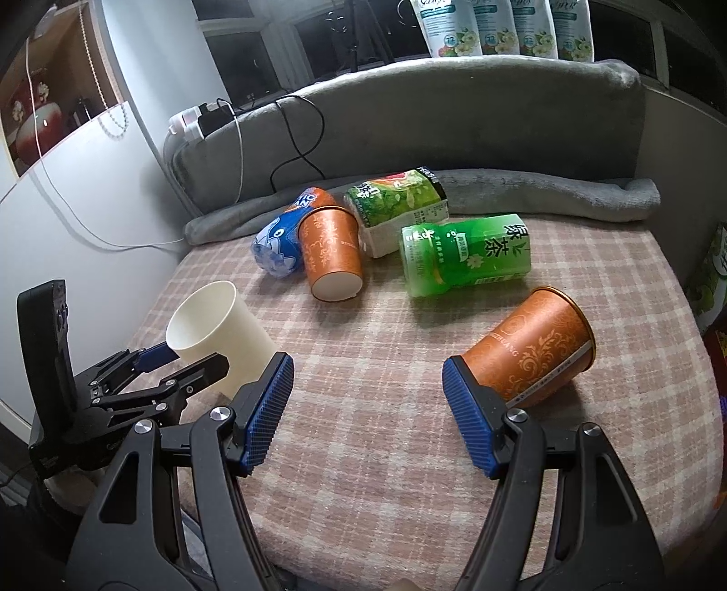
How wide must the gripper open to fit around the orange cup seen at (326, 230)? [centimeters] 6 centimeters.
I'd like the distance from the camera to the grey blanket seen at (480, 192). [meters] 0.31 meters.
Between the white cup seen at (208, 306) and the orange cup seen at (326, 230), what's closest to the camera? The white cup.
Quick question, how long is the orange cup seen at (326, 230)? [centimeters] 10 centimeters.
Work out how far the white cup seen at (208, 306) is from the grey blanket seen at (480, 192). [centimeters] 33 centimeters.
